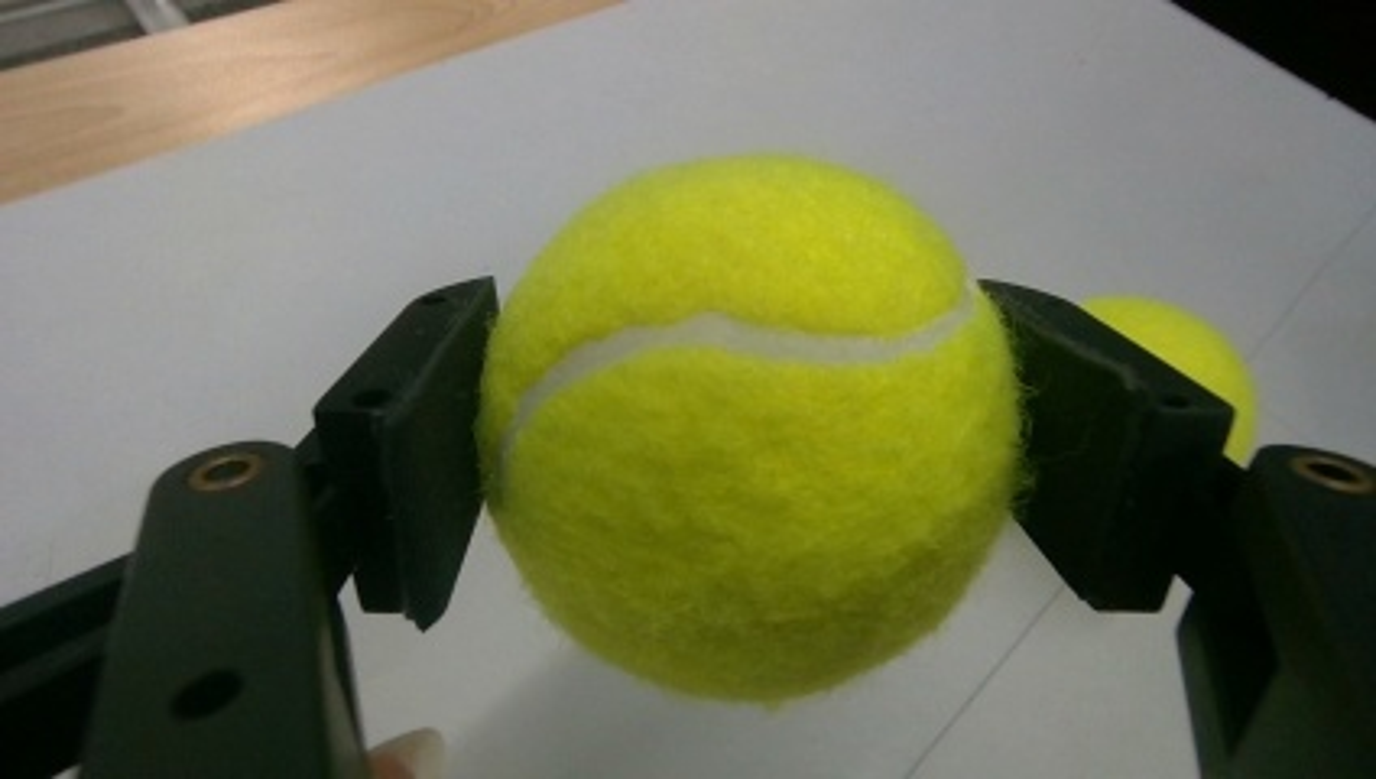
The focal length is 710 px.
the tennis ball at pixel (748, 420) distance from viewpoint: 7.4cm
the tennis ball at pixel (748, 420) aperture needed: 6.8cm
